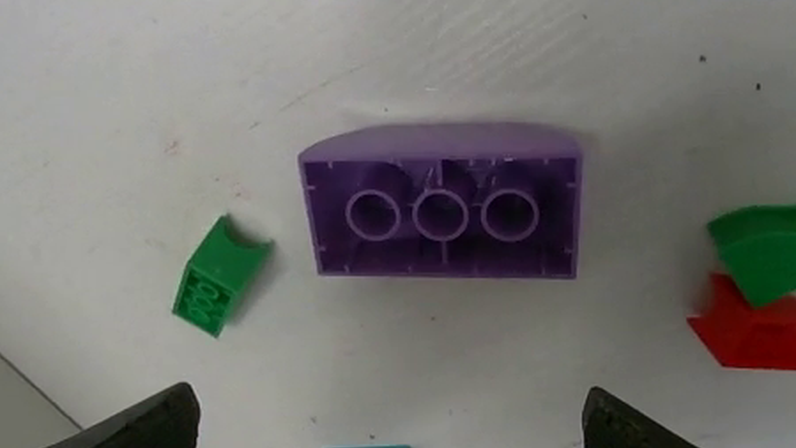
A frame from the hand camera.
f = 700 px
Which word should not go in the gap of 'in real life, the purple lego located at x=407, y=200 is ___ than the green lego located at x=777, y=247', smaller or bigger?
smaller
Compared with the purple lego located at x=407, y=200, does the red lego located at x=793, y=333 have more room between it and the photo's top edge?
yes
For the sentence 'the purple lego located at x=407, y=200 is ___ than the green lego located at x=777, y=247', which word would give a correct statement, bigger or smaller?
bigger
Laying a cloth over one half of the frame, right or left, which half leaves the green lego located at x=777, y=247 uncovered?
left
If the arm picks up objects in order from the right of the image to the left, which does it grab first, the purple lego located at x=407, y=200 or the green lego located at x=777, y=247?
the green lego
